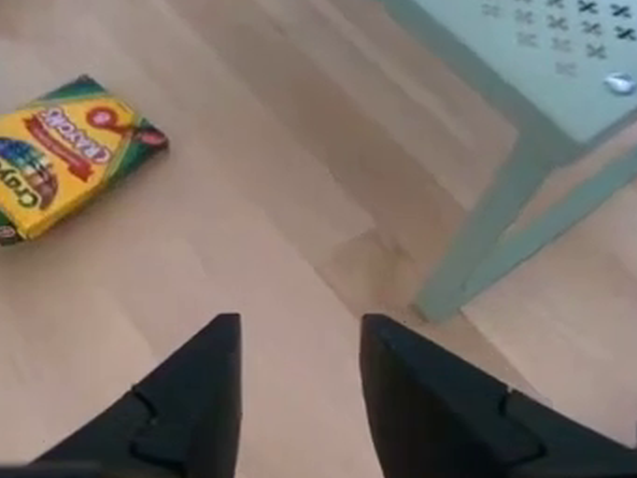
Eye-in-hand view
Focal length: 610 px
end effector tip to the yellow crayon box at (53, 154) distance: 255 millimetres.
